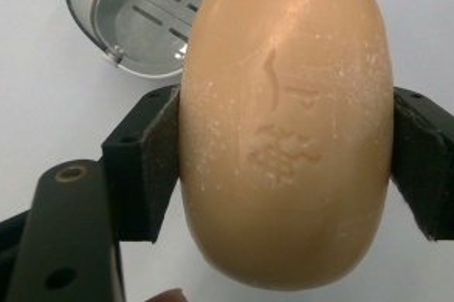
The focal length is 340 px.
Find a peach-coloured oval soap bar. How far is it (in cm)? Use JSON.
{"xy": [285, 120], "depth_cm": 7.3}
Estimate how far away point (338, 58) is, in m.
0.075
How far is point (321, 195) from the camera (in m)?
0.075
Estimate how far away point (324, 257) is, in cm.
7.9
